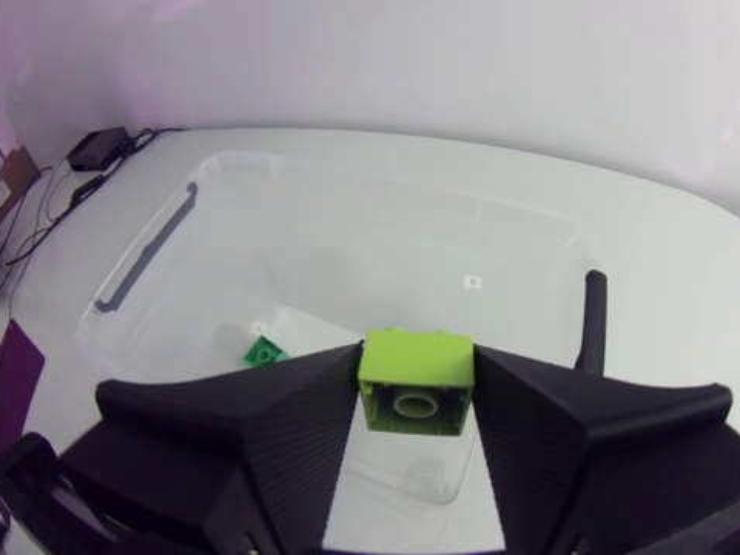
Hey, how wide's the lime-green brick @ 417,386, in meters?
0.039
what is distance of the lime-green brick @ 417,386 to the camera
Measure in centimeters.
11.4
